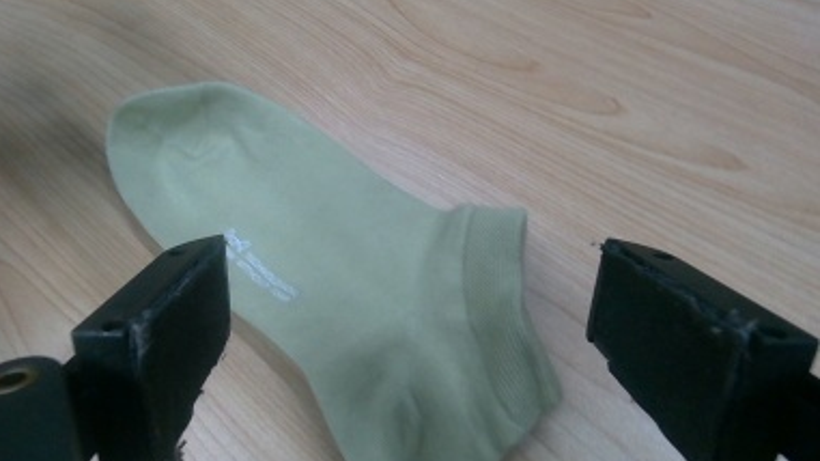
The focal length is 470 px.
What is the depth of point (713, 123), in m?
0.195
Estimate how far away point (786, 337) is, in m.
0.061
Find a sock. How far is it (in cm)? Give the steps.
Position in the image: (360, 287)
Edges: (216, 82), (523, 441)
Size in pixels = √((523 − 216)² + (441 − 82)²) = 472 px
True size ≈ 17.7 cm
Distance from the camera = focal length × true size ÷ size in pixels = 470 × 17.7 ÷ 472 = 17.6 cm
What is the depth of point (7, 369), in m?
0.063
